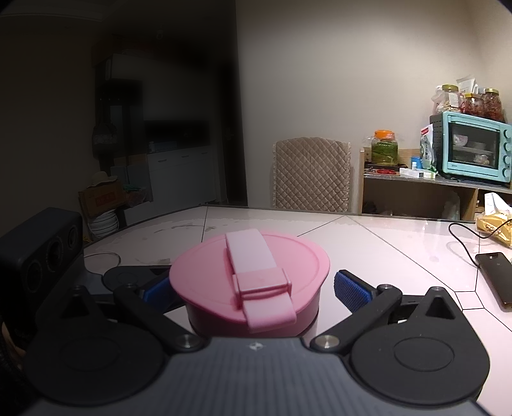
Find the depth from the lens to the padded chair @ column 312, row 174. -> Roughly 47.8 inches.
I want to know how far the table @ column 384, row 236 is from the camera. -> Approximately 18.0 inches.
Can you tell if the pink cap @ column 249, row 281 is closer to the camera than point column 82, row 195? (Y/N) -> Y
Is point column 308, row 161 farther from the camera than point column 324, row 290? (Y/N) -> Y
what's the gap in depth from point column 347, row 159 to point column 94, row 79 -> Point column 94, row 79 is farther by 21.9 inches.
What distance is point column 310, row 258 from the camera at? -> Close to 5.2 inches.
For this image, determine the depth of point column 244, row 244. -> Depth: 5.0 inches.
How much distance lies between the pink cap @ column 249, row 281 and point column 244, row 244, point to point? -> 1.2 inches or so.
